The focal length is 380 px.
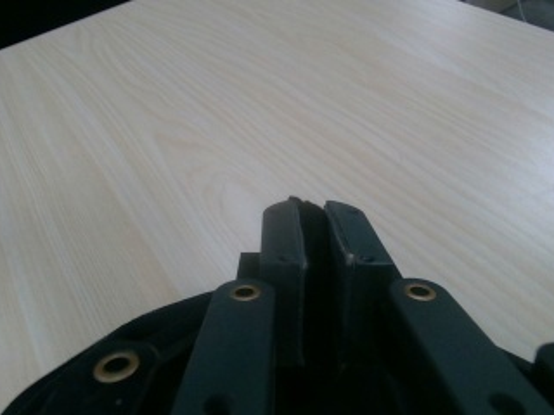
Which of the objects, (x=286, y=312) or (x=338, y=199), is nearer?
(x=286, y=312)

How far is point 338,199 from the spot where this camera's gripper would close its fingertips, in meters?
0.144

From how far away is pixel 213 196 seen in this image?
0.866 feet

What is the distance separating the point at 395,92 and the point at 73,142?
274 millimetres

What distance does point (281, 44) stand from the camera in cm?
37.9

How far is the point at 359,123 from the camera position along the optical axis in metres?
0.296

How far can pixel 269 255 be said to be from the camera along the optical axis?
0.085m

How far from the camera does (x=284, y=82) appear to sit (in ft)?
1.113

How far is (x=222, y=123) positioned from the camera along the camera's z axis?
31.2cm

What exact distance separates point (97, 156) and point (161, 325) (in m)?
0.264

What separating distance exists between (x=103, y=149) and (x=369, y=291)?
0.931 ft

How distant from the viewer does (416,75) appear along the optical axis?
0.328 metres

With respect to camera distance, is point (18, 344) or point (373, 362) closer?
point (373, 362)

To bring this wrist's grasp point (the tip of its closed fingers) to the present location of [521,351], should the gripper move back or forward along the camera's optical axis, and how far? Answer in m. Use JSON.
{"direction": "forward", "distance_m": 0.072}

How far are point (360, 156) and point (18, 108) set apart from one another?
32.3cm

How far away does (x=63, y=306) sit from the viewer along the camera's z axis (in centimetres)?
22.3

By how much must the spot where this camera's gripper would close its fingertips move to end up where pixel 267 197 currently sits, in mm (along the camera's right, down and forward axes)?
(-15, -13, 146)

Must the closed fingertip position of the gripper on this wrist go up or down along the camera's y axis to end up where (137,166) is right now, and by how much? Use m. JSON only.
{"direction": "up", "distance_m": 0.038}

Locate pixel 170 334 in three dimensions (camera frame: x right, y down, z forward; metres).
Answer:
(-0.020, 0.024, 0.072)

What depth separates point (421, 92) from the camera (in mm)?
313

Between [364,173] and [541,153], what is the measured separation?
123 millimetres

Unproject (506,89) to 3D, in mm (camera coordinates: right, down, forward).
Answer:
(187, -97, 306)

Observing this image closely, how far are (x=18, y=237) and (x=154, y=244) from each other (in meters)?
0.101

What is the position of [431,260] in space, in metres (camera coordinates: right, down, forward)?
(0.090, 0.031, 0.219)

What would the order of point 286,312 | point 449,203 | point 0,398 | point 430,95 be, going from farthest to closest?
1. point 430,95
2. point 449,203
3. point 0,398
4. point 286,312

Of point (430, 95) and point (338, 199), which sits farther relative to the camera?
point (430, 95)

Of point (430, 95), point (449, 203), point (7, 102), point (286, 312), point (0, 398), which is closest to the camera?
point (286, 312)
